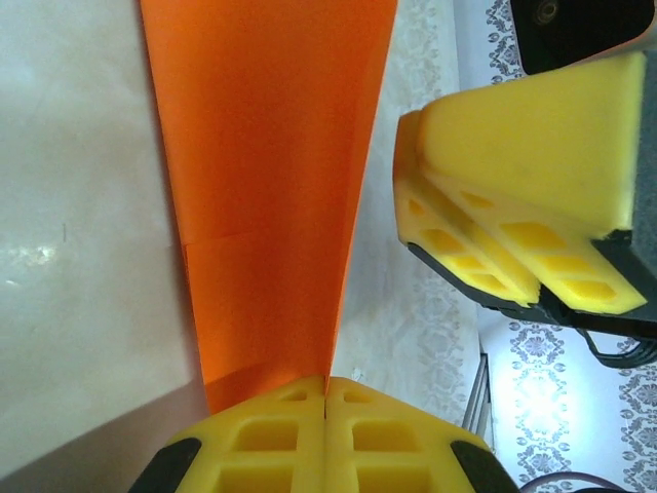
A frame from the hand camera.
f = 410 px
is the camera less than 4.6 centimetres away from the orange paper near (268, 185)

no

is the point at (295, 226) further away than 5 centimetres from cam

yes

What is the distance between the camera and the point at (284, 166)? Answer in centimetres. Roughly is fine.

roughly 10 centimetres

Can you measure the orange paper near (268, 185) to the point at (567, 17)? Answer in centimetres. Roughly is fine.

roughly 12 centimetres

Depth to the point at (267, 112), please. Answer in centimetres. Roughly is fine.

roughly 10 centimetres

